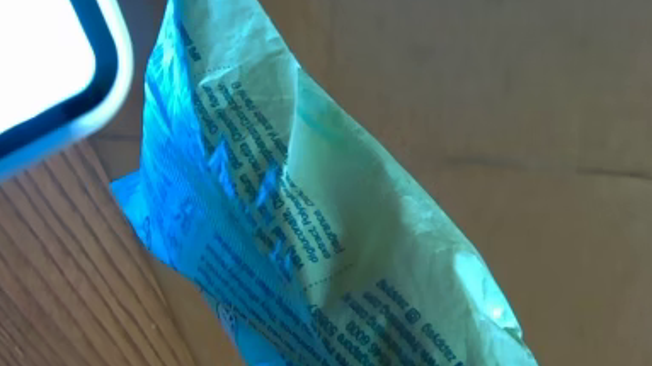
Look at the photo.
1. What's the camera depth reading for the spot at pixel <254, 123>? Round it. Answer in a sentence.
It's 9 cm away.
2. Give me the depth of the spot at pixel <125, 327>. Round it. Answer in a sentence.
It's 30 cm away.
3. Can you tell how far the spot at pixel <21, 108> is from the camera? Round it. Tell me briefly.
Somewhere near 16 cm.
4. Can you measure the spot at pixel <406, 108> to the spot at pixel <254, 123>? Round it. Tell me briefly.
15 cm
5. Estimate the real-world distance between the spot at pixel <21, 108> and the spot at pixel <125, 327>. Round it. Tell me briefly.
Around 18 cm, point to point.
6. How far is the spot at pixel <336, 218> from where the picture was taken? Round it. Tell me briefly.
About 8 cm.
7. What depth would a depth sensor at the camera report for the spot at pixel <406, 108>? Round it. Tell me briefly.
Looks like 23 cm.
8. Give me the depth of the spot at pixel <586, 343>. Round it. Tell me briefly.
Roughly 26 cm from the viewpoint.
